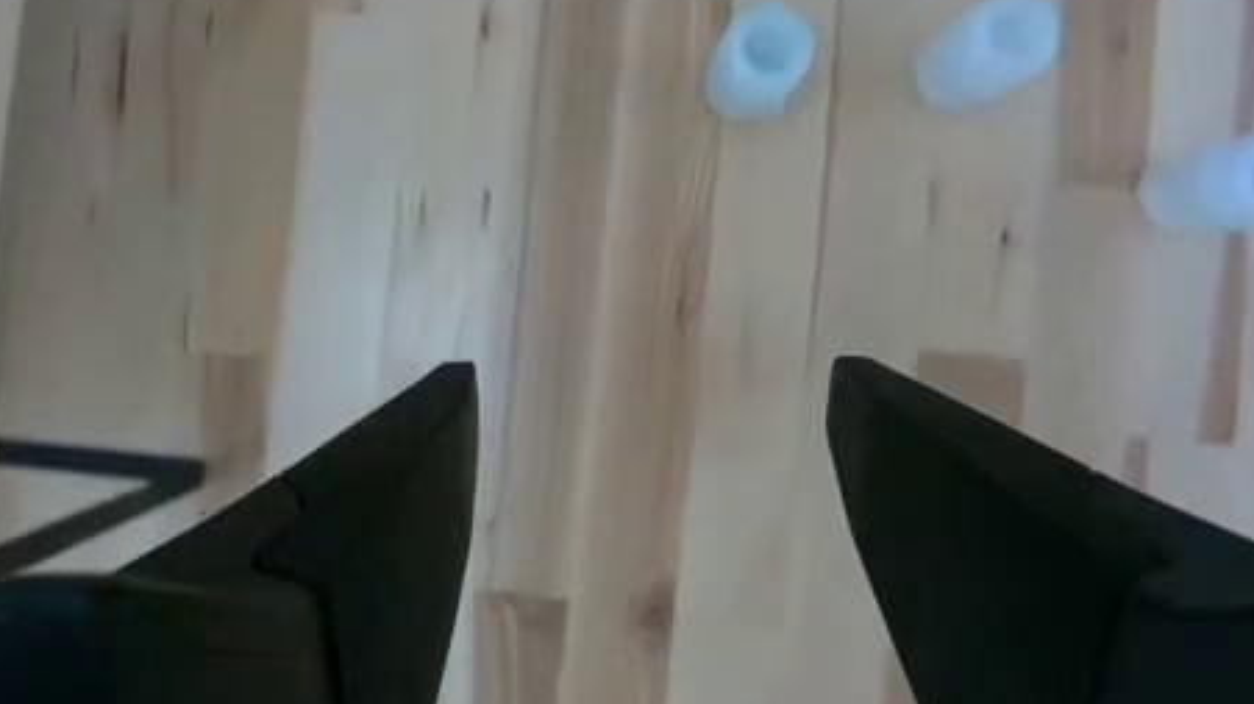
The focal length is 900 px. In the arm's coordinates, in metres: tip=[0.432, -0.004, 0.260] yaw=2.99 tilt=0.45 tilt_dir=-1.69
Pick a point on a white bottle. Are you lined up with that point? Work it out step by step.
White bottle: at (1249, 185)
Where the gripper would land: (611, 355)
Offset right in the picture ≈ 0.224 m
Offset up in the picture ≈ 0.058 m
Picture right, in the arm's axes = (cos(yaw), sin(yaw)) = (cos(2.99), sin(2.99)) = (-0.989, 0.151)
Picture up, in the arm's axes = (-sin(yaw), cos(yaw)) = (-0.151, -0.989)
Move = offset right · picture right + offset up · picture up = 0.224 · (-0.989, 0.151) + 0.058 · (-0.151, -0.989) = (-0.230, -0.024) m
Target = tip + move = (0.432, -0.004) + (-0.230, -0.024) = (0.202, -0.028) m
Length of the move = √((-0.230)² + (-0.024)²) = 0.231 m
Lined up (within 0.02 m)? 0.231 ≥ 0.02, so no
